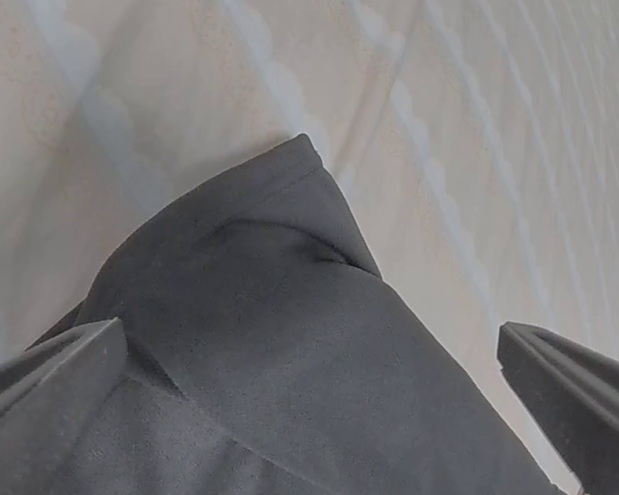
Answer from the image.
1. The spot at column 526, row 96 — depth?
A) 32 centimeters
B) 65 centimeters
A
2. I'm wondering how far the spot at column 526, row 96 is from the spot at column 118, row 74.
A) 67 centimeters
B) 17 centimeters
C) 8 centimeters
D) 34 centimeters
D
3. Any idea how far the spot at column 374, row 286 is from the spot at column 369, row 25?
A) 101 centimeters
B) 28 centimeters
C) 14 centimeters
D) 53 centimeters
C
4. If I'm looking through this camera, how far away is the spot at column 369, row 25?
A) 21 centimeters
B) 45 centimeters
A
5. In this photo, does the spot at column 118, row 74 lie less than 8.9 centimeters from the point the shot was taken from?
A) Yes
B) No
B
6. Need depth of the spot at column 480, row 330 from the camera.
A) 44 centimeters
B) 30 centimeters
B
